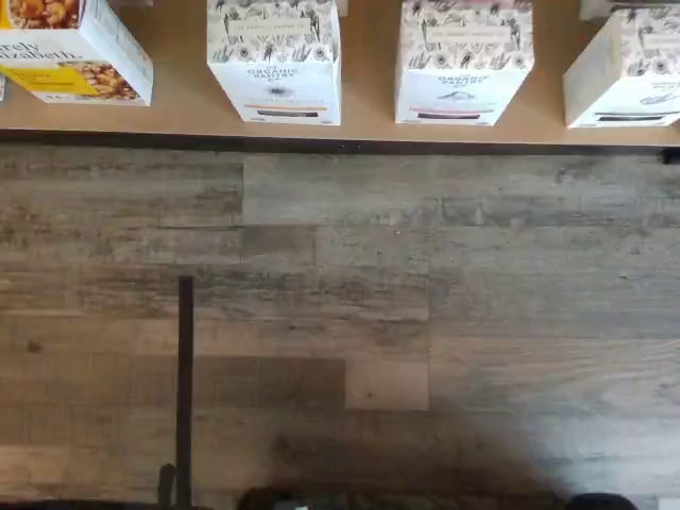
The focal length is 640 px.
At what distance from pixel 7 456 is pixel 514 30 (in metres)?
0.78

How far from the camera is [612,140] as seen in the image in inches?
30.34

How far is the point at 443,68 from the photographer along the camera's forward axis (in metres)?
0.60

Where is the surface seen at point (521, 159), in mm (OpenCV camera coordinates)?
(225, -140, 840)

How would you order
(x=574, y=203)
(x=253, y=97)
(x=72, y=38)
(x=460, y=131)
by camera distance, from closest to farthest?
1. (x=72, y=38)
2. (x=253, y=97)
3. (x=460, y=131)
4. (x=574, y=203)

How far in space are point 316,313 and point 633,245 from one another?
0.42m

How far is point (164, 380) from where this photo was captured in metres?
0.83

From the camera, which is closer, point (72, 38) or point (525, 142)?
point (72, 38)

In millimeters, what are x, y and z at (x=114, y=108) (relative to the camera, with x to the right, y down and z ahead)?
(-286, -192, 786)

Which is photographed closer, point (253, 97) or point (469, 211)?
point (253, 97)

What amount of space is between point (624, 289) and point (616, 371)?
10.4 centimetres

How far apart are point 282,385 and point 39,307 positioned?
1.091 ft

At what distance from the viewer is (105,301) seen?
2.752 ft

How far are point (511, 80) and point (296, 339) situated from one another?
0.41m

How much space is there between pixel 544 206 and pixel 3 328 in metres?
0.72

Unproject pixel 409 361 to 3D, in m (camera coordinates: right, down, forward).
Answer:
(0.078, 0.122, 0.818)

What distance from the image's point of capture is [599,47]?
2.116 ft

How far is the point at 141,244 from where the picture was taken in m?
0.84

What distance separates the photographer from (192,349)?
0.83 metres

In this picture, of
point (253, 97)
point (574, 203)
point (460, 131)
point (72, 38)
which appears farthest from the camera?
point (574, 203)

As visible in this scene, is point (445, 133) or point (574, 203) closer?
point (445, 133)

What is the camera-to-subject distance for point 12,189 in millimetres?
856

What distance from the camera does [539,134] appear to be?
2.530ft
